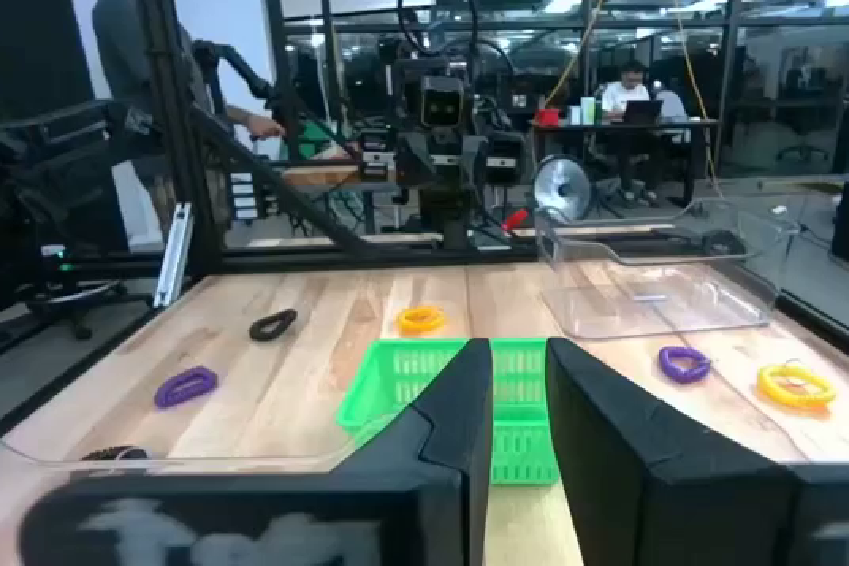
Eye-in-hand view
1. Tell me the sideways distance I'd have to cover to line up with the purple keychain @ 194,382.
Something like 10.5in left.
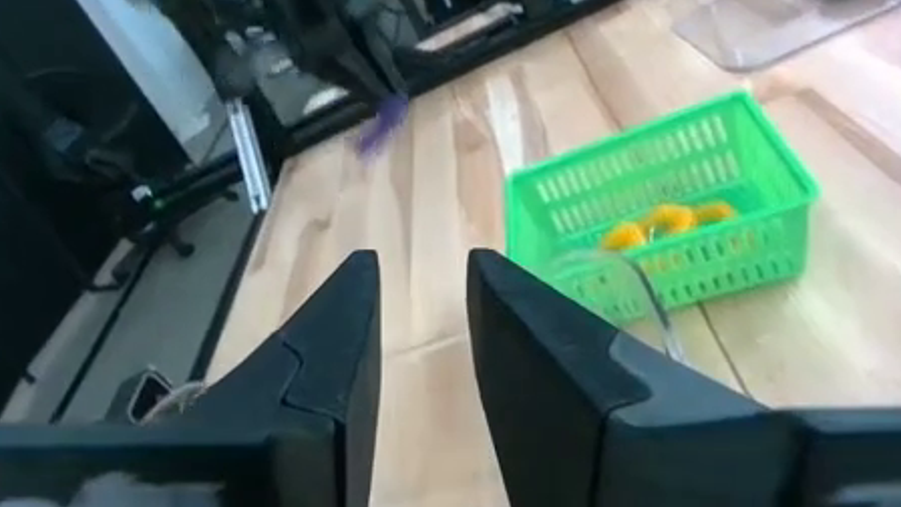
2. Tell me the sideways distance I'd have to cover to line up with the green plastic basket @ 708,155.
Something like 7.7in right.
